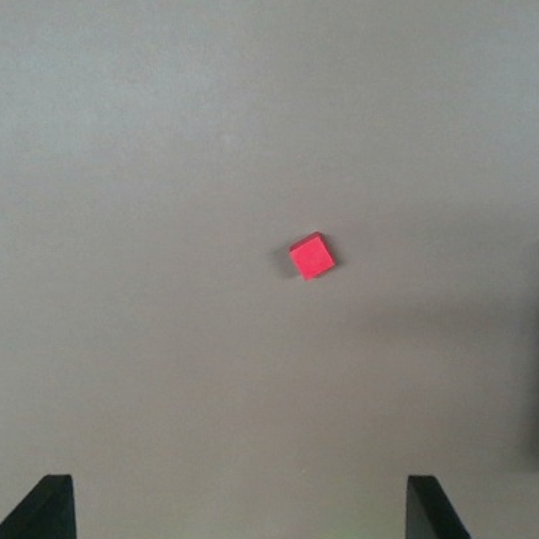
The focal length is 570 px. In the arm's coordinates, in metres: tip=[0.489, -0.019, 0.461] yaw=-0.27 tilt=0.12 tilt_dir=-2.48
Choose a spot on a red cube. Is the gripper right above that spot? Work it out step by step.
Red cube: at (312, 260)
Going straight down, the gripper lands at: (298, 279)
Error right in the image ≈ 0.016 m
Error up in the image ≈ 0.022 m
Image right, in the arm's axes = (cos(yaw), sin(yaw)) = (cos(-0.27), sin(-0.27)) = (0.964, -0.267)
Image up, in the arm's axes = (-sin(yaw), cos(yaw)) = (0.267, 0.964)
Move = error right * image right + error up * image up = 0.016 * (0.964, -0.267) + 0.022 * (0.267, 0.964) = (0.021, 0.017) m
New position = tip + move = (0.489, -0.019) + (0.021, 0.017) = (0.510, -0.002) m
Distance to move = sqrt(0.021^2 + 0.017^2) = 0.027 m
Lined up (within 0.02 m)? 0.027 >= 0.02, so no
